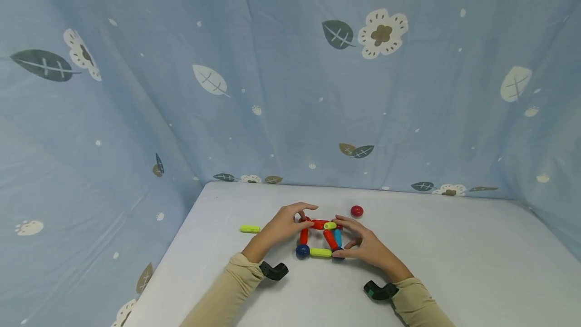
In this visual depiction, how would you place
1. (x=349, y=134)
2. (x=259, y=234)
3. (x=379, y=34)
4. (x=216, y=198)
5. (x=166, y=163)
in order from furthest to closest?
(x=216, y=198)
(x=166, y=163)
(x=349, y=134)
(x=259, y=234)
(x=379, y=34)

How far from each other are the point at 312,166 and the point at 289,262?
28.4cm

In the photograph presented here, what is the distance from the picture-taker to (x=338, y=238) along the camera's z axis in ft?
1.727

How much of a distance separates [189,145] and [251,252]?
381mm

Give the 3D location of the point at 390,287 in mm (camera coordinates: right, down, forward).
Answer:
(203, 284, 435)

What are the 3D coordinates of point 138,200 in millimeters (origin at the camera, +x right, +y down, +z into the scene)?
(-322, 86, 438)

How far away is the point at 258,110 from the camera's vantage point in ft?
1.617

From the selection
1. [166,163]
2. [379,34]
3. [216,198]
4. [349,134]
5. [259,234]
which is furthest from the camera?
[216,198]

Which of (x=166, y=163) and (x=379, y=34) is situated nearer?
(x=379, y=34)

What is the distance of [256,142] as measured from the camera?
0.570 m

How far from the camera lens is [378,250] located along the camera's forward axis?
458 mm

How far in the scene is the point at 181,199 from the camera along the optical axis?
2.063 ft

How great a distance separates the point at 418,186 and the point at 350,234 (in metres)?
0.283

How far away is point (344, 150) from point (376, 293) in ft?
1.164

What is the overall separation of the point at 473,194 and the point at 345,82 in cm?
58.2

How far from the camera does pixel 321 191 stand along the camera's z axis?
26.98 inches

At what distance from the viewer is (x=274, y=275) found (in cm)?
42.7

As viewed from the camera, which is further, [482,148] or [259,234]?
[482,148]

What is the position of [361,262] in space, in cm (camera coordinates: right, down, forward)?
(16.4, 26.5, 50.4)

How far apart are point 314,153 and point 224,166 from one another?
0.968 feet

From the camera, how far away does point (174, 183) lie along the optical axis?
0.604 meters

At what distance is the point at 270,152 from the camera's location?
1.926 feet

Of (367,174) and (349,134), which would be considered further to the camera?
(367,174)
